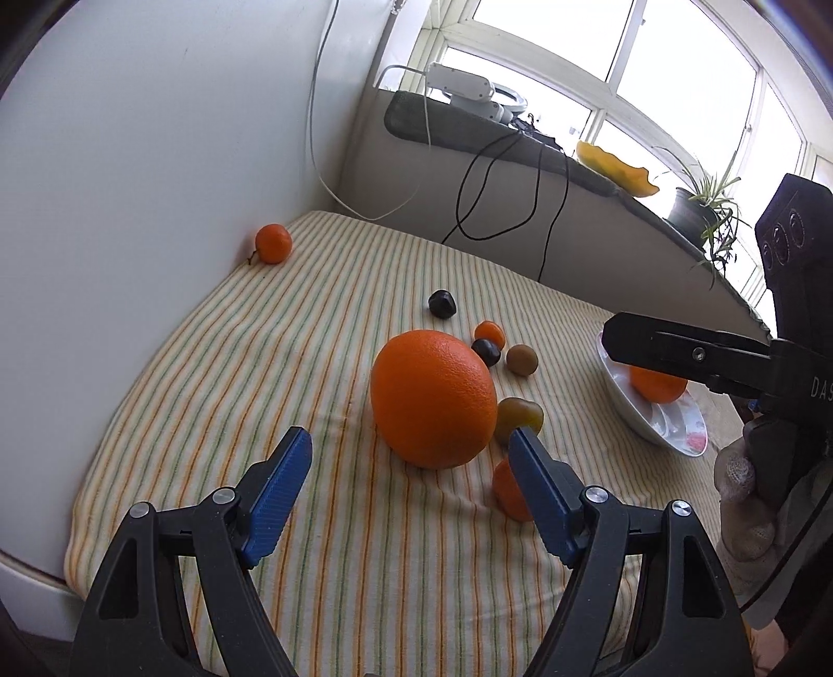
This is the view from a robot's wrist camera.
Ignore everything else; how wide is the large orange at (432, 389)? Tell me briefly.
Roughly 2.4 inches.
